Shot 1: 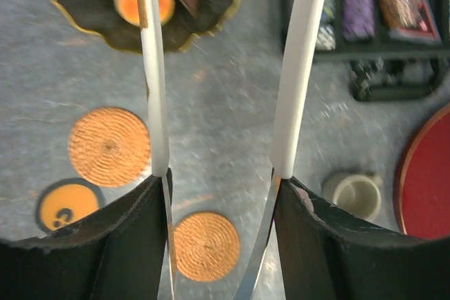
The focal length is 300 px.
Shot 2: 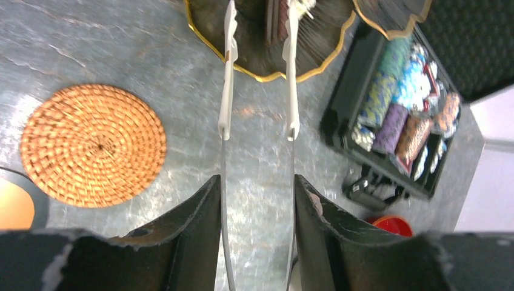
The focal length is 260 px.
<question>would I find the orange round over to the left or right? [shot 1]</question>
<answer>left</answer>
